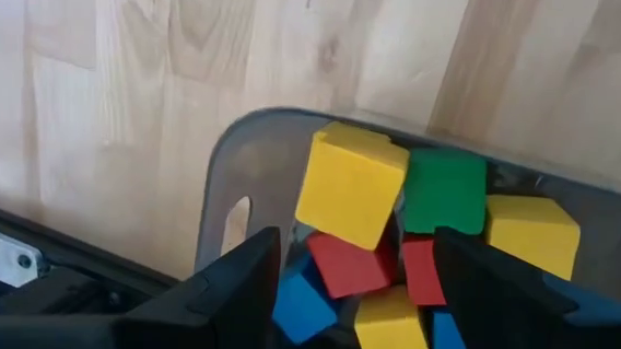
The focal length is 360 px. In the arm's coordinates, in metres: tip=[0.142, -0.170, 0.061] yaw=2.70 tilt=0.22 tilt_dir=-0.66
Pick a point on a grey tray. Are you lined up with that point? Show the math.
Grey tray: pixel (226, 162)
Where the gripper would land: (359, 225)
Gap right in the image ≈ -0.081 m
Gap up in the image ≈ 0.004 m
Image right, in the arm's axes = (cos(yaw), sin(yaw)) = (cos(2.70), sin(2.70)) = (-0.904, 0.427)
Image up, in the arm's axes = (-sin(yaw), cos(yaw)) = (-0.427, -0.904)
Move = gap right × image right + gap up × image up = -0.081 × (-0.904, 0.427) + 0.004 × (-0.427, -0.904) = (0.072, -0.038) m
Target = tip + move = (0.142, -0.170) + (0.072, -0.038) = (0.214, -0.208) m
Length of the move = √(0.072² + (-0.038)²) = 0.081 m
Lined up (within 0.02 m)? 0.081 ≥ 0.02, so no
